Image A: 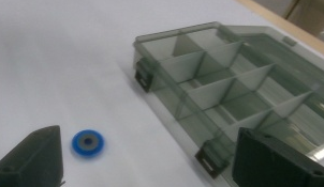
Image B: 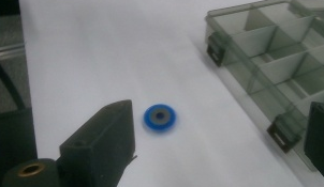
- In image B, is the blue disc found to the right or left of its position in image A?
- Right.
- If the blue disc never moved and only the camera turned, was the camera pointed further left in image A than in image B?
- No.
